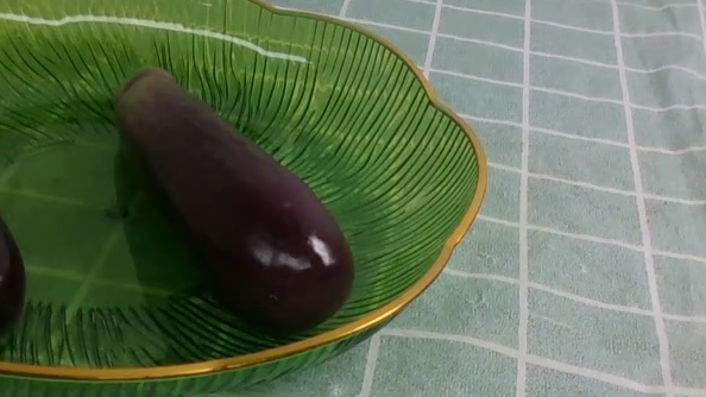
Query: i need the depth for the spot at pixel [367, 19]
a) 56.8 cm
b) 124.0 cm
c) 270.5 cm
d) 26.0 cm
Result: a
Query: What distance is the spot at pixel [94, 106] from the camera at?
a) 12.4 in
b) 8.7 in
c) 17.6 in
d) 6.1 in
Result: c
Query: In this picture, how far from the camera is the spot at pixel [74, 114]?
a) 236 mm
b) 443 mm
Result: b
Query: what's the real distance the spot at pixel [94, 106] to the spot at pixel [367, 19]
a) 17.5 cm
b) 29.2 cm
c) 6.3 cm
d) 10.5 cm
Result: a
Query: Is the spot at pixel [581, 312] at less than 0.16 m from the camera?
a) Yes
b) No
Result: b
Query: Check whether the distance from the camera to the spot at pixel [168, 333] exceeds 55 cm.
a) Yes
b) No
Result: b
